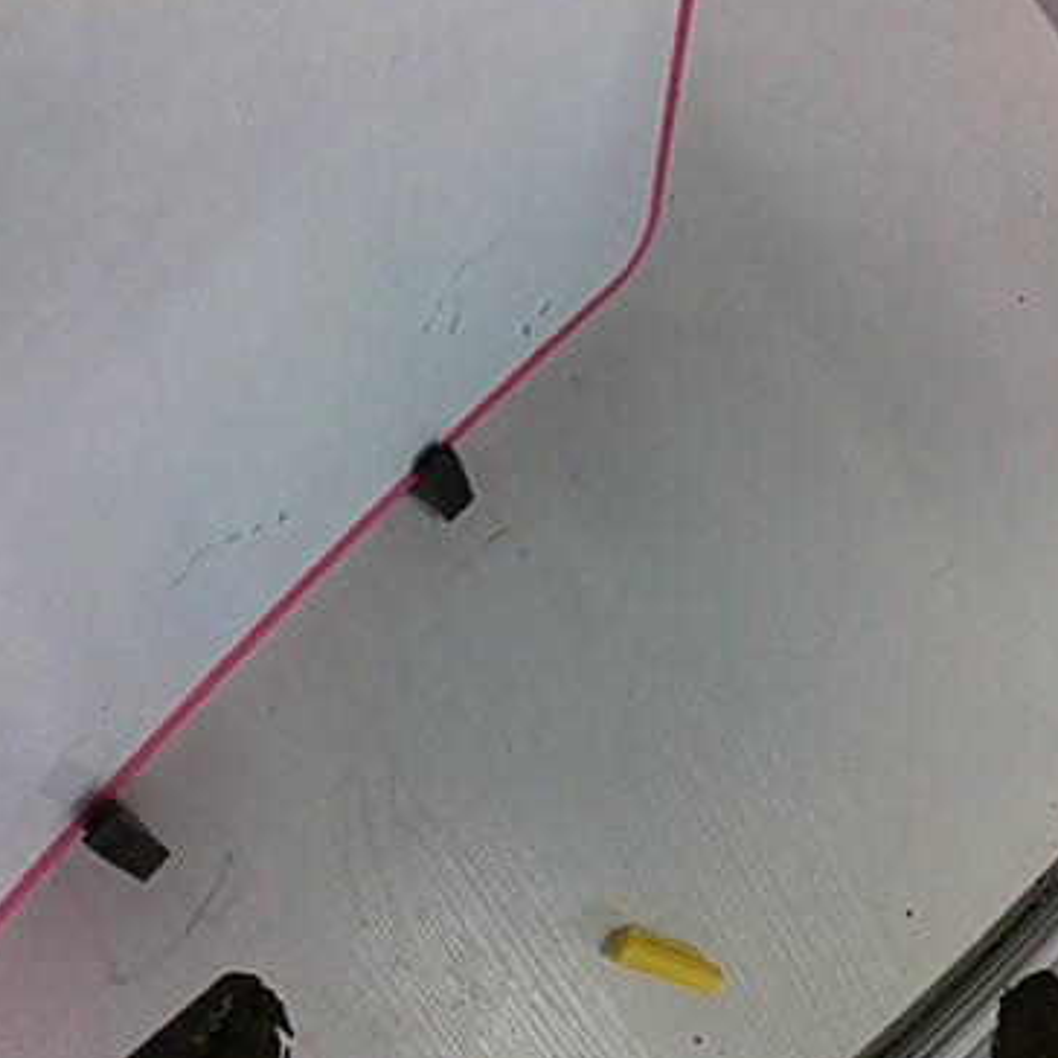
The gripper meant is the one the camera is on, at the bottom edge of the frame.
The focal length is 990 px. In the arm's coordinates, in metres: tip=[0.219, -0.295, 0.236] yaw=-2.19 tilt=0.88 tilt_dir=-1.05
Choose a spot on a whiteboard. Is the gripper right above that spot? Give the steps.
Whiteboard: pixel (181, 172)
Where the gripper would land: (325, 895)
Gap right in the picture ≈ -0.066 m
Gap up in the picture ≈ 0.134 m
Picture right, in the arm's axes = (cos(yaw), sin(yaw)) = (cos(-2.19), sin(-2.19)) = (-0.580, -0.814)
Picture up, in the arm's axes = (-sin(yaw), cos(yaw)) = (0.814, -0.580)
Move = gap right × picture right + gap up × picture up = -0.066 × (-0.580, -0.814) + 0.134 × (0.814, -0.580) = (0.147, -0.024) m
New position = tip + move = (0.219, -0.295) + (0.147, -0.024) = (0.366, -0.319) m
Length of the move = √(0.147² + (-0.024)²) = 0.149 m
Lined up (within 0.02 m)? 0.149 ≥ 0.02, so no
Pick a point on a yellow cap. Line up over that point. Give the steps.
Yellow cap: pixel (646, 951)
Where the gripper would land: (325, 895)
Gap right in the picture ≈ 0.112 m
Gap up in the picture ≈ -0.018 m
Picture right, in the arm's axes = (cos(yaw), sin(yaw)) = (cos(-2.19), sin(-2.19)) = (-0.580, -0.814)
Picture up, in the arm's axes = (-sin(yaw), cos(yaw)) = (0.814, -0.580)
Move = gap right × picture right + gap up × picture up = 0.112 × (-0.580, -0.814) + (-0.018) × (0.814, -0.580) = (-0.080, -0.081) m
New position = tip + move = (0.219, -0.295) + (-0.080, -0.081) = (0.139, -0.376) m
Length of the move = √((-0.080)² + (-0.081)²) = 0.114 m
Lined up to begin with (within 0.02 m)? 0.114 ≥ 0.02, so no
